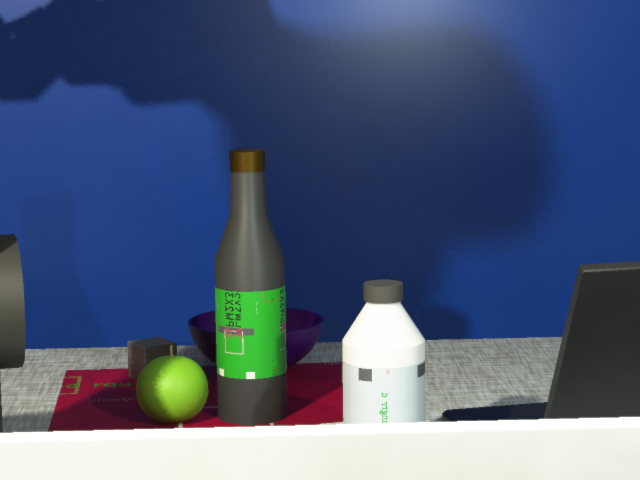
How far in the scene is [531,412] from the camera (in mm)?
1497

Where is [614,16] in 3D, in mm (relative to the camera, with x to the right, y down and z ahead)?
(328, -249, 1988)

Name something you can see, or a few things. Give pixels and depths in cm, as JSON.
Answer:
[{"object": "bottle", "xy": [250, 302], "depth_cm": 149.8}]

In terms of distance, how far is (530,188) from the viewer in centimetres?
201.5

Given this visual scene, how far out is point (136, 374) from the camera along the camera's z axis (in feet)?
5.504

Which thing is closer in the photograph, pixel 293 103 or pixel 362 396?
pixel 362 396

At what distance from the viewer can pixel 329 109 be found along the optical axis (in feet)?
6.531

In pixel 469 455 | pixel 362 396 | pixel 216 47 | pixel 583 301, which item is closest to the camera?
pixel 469 455

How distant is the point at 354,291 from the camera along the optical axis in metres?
2.025

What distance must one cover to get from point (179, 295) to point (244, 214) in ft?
1.746

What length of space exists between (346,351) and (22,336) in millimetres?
256

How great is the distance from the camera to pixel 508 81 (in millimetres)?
1994

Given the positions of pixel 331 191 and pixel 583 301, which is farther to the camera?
pixel 331 191

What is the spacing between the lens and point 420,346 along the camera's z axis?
135.3 centimetres

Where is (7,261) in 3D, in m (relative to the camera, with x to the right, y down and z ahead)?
(-0.217, 0.015, 1.239)

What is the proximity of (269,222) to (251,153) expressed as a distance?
6.2cm

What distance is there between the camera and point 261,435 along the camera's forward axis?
3.205 feet

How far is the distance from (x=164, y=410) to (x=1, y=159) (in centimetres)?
58.2
